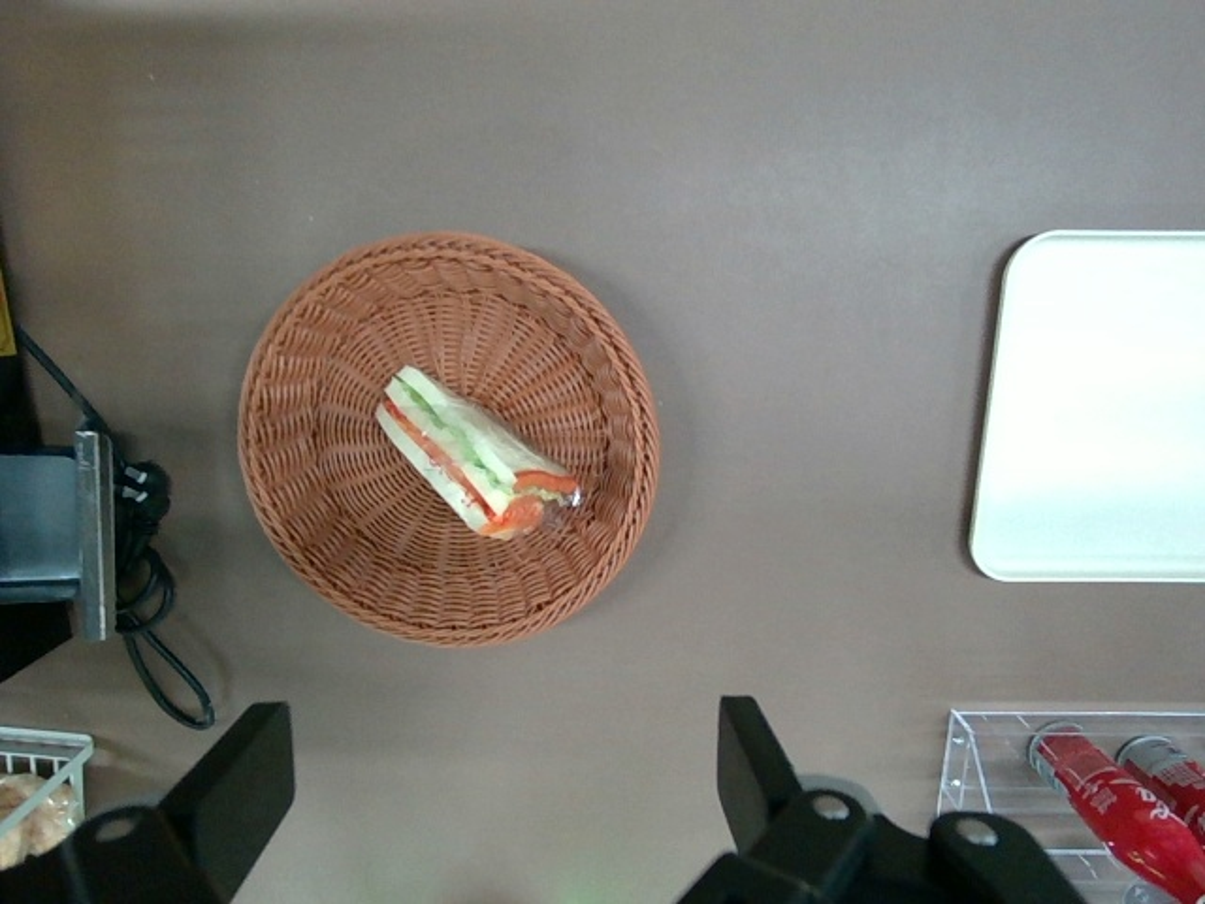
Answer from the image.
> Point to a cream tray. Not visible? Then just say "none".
(1109, 405)
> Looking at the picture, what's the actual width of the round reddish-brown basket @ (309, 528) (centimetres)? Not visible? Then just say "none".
29.9 centimetres.
